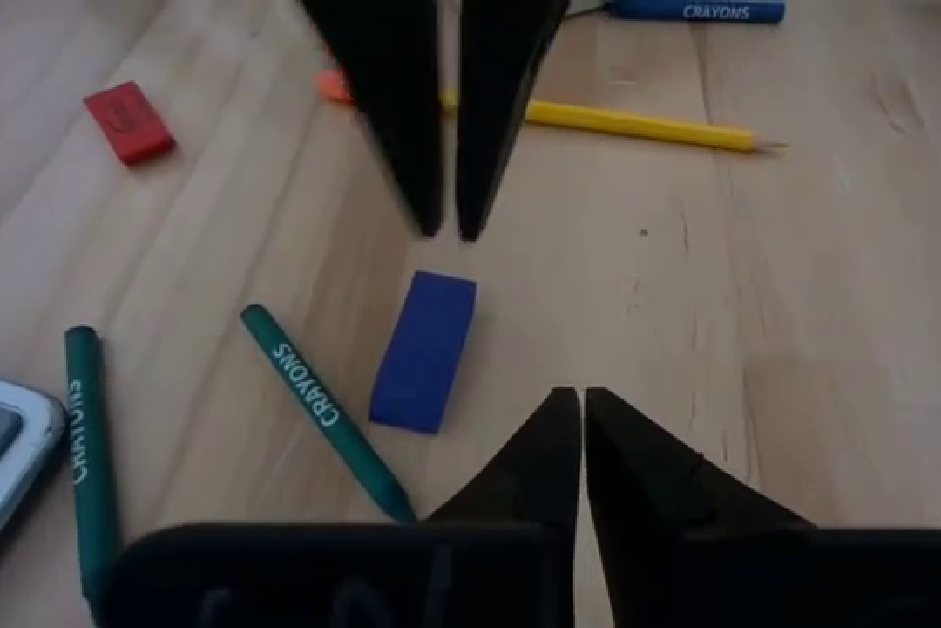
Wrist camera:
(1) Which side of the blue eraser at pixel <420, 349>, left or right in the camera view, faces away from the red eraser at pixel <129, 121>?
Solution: right
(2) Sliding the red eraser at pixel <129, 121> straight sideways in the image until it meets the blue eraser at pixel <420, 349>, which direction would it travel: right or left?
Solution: right
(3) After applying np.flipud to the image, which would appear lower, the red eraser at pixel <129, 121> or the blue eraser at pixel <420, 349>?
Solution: the red eraser
